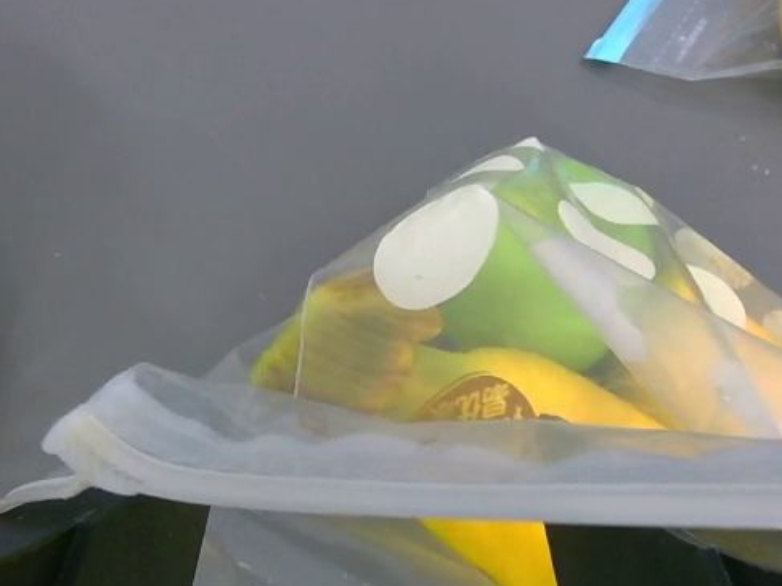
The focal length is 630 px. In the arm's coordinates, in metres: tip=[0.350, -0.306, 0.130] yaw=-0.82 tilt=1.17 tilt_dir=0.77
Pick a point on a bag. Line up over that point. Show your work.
Bag: at (697, 23)
Spot straight below the gripper: (387, 479)
Offset right in the picture ≈ 0.149 m
Offset up in the picture ≈ 0.210 m
Picture right, in the arm's axes = (cos(yaw), sin(yaw)) = (cos(-0.82), sin(-0.82)) = (0.682, -0.731)
Picture up, in the arm's axes = (-sin(yaw), cos(yaw)) = (0.731, 0.682)
Move = offset right · picture right + offset up · picture up = 0.149 · (0.682, -0.731) + 0.210 · (0.731, 0.682) = (0.255, 0.034) m
Target = tip + move = (0.350, -0.306) + (0.255, 0.034) = (0.605, -0.272) m
Length of the move = √(0.255² + 0.034²) = 0.257 m
Lined up before the move (within 0.02 m)? 0.257 ≥ 0.02, so no
